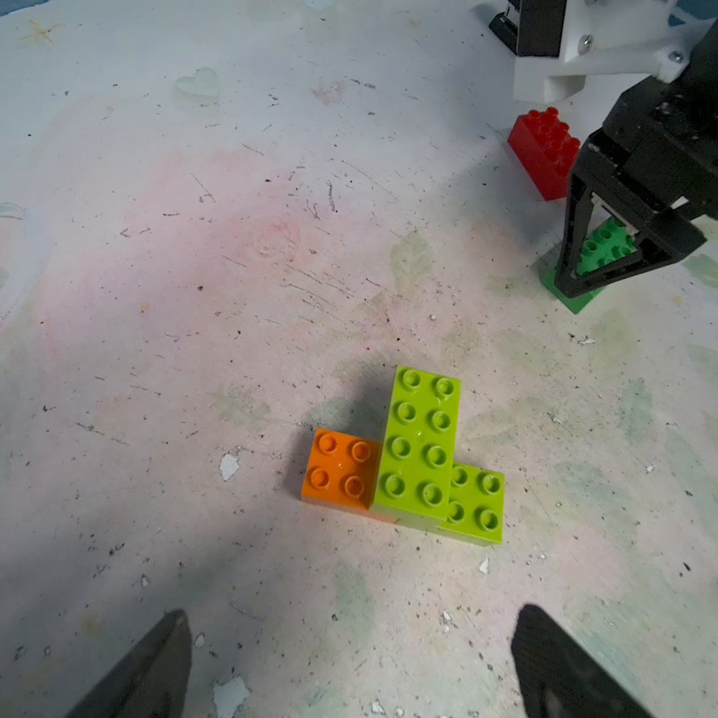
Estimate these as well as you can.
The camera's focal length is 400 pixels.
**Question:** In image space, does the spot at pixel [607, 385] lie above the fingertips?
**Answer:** Yes.

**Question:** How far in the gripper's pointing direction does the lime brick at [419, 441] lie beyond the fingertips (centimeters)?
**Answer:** Around 8.5 centimeters to go.

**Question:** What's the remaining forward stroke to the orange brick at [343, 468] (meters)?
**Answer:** 0.089 meters more.

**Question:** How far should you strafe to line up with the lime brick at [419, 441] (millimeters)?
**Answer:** I'd say 29 millimeters right.

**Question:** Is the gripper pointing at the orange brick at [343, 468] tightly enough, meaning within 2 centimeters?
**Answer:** no

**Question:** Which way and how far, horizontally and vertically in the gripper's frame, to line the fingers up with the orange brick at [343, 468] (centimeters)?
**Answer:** Shift 0.5 centimeters left and 3.0 centimeters down.

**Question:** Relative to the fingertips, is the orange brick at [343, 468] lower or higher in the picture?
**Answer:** In the picture, the orange brick at [343, 468] appears higher than the fingertips.

